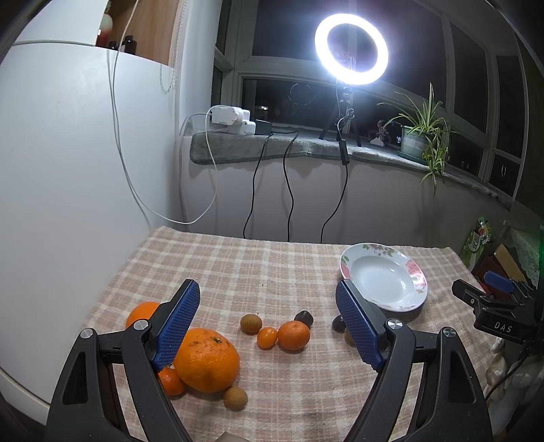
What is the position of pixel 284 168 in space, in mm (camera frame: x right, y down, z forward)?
(44, -156, 549)

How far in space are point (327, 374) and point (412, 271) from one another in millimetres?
265

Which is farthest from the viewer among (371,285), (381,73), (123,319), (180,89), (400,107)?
(400,107)

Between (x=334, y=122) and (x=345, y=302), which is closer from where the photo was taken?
(x=345, y=302)

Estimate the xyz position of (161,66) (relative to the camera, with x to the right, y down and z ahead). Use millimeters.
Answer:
(-248, -372, 332)

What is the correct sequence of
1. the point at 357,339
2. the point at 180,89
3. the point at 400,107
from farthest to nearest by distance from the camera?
1. the point at 400,107
2. the point at 180,89
3. the point at 357,339

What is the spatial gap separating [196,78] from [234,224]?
1.649ft

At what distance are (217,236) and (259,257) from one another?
109 mm

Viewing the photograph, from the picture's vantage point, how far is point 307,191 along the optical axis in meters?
0.58

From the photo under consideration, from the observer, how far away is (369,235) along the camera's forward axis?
0.64 metres

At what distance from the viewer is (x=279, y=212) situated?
0.61 meters

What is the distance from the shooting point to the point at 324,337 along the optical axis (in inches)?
9.76

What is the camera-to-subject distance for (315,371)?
0.20 meters

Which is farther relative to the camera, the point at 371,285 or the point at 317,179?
the point at 317,179

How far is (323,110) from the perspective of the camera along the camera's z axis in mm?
1144

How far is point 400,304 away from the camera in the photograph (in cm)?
27.4

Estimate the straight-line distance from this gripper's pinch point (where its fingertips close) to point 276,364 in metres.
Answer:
0.15

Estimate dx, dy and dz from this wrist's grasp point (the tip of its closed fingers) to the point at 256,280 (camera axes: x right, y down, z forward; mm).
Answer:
(-19, 55, 206)

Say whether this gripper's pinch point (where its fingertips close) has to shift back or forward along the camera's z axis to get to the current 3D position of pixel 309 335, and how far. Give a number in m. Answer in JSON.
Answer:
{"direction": "forward", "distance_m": 0.095}

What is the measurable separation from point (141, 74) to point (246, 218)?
485mm

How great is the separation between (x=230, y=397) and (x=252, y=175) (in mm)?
512

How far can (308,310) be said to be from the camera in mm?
290

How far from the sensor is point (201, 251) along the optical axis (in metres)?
0.39

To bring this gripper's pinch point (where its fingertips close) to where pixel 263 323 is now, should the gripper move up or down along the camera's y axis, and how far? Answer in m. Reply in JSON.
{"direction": "down", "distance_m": 0.099}

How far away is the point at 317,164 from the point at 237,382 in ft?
1.71

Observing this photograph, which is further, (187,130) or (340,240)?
(340,240)

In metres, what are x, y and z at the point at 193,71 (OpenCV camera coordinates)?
(-0.230, -0.475, 0.481)
